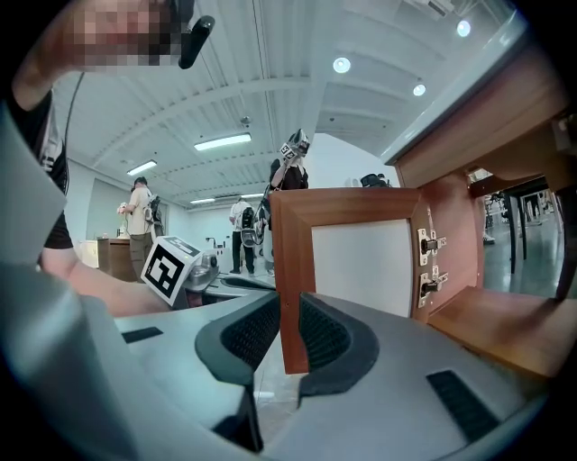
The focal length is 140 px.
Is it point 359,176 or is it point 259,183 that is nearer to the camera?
point 359,176

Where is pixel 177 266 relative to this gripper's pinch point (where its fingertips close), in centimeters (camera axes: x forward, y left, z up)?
(2.4, 12.6, 0.5)

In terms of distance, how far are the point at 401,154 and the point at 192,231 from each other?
7012 mm

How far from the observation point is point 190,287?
0.458 ft

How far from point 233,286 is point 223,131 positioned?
3262mm

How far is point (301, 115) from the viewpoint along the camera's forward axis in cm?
222.0

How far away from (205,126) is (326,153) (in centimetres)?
320.2

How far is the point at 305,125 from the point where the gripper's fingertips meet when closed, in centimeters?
298.9

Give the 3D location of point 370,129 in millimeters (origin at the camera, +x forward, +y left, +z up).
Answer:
(5893, -4462, 5301)

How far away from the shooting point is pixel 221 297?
14.7 cm

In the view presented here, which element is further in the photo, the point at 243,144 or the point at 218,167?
the point at 218,167

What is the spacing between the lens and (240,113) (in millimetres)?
2006

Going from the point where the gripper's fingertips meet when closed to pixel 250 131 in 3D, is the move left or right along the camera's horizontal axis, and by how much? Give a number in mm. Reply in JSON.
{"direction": "left", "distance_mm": 832}

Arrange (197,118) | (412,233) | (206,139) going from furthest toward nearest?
1. (206,139)
2. (197,118)
3. (412,233)

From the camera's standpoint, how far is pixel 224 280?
0.19 metres

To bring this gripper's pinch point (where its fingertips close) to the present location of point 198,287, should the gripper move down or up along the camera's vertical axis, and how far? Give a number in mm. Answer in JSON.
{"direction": "down", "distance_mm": 26}

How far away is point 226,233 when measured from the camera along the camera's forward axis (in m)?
5.58

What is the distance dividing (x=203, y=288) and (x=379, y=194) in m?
0.27

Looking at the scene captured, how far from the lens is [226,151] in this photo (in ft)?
10.05

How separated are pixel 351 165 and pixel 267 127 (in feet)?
8.68

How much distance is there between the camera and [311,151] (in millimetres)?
3422

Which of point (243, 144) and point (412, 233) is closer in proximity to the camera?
point (412, 233)

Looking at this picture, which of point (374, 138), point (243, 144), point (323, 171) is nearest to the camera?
point (243, 144)

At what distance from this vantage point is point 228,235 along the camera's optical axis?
555.5 centimetres

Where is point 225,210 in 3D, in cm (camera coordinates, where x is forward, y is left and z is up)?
(577.3, 287.1, 68.9)

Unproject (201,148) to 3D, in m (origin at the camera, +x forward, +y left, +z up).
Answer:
(2.286, 1.810, 1.592)

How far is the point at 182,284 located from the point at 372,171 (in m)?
4.83
